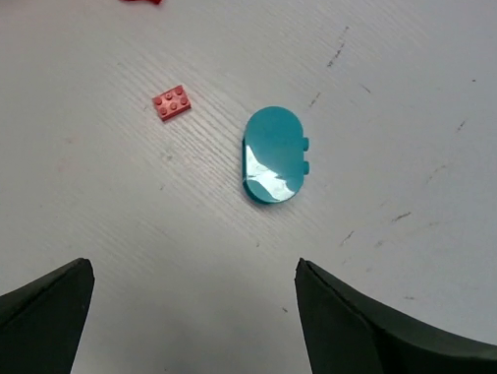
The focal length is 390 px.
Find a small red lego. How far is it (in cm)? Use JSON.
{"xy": [171, 103], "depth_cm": 27.4}
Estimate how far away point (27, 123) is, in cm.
28.6
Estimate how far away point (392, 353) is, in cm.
7.3
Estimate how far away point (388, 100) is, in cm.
28.2
